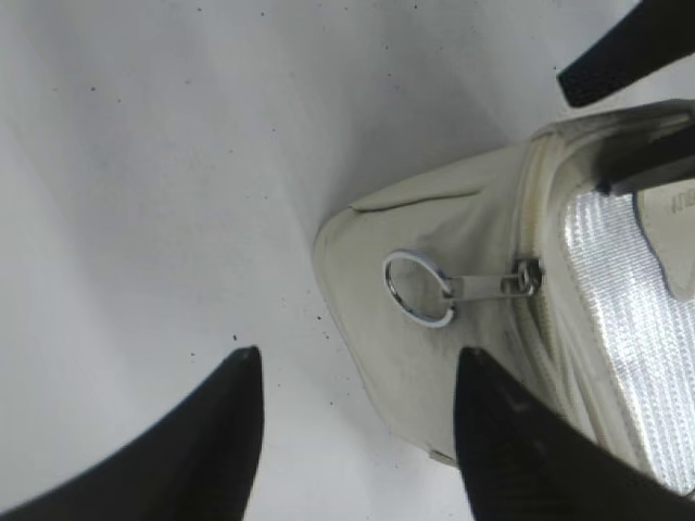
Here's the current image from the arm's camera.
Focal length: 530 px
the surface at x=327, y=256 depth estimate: 0.261 m
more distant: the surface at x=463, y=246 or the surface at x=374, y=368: The surface at x=374, y=368
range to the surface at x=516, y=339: 0.154 m
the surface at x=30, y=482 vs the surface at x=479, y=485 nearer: The surface at x=479, y=485
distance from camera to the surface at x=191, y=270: 0.239 m
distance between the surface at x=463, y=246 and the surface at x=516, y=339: 0.034 m
